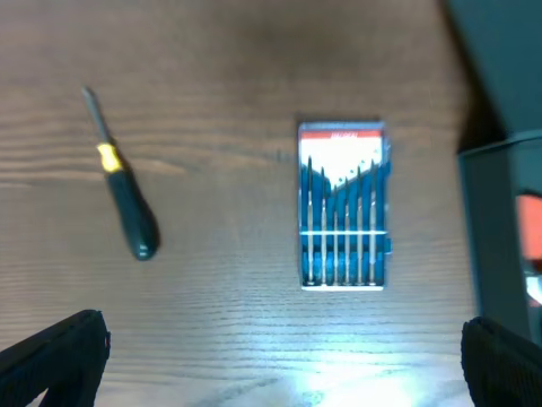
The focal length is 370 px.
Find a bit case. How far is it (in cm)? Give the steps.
Pixel: (343, 150)
Edges: (344, 121), (344, 289)
Size in pixels = 289 - 121 = 168 px
Real size ~ 13.6 cm
Depth = focal length * real size / size in pixels = 370 * 13.6 / 168 = 30.0 cm
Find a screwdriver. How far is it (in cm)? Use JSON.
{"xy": [134, 213], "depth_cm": 29.3}
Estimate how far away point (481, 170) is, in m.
0.26
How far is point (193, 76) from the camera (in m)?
0.30
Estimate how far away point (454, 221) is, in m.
0.30
